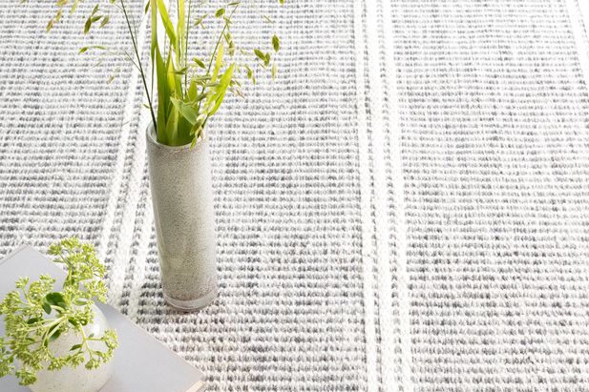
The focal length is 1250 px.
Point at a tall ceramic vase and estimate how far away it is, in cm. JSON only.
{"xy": [184, 221], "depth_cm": 156.4}
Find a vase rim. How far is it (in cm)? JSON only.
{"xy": [171, 148], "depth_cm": 147.6}
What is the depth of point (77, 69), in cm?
199.3
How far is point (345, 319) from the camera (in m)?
1.688
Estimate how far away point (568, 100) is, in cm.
198.2
